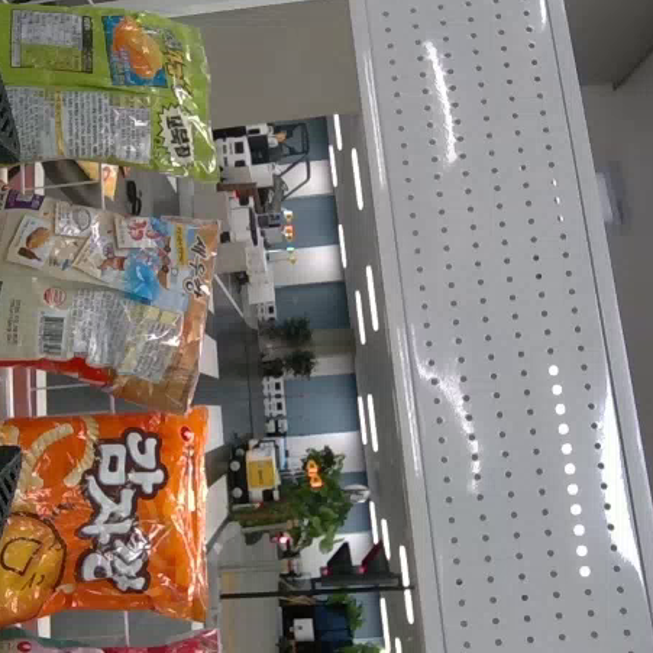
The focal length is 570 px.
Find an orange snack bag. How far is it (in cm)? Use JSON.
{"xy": [103, 533], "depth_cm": 41.6}
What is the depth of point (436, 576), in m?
0.457
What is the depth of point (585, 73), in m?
2.318
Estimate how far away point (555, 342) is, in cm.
47.6
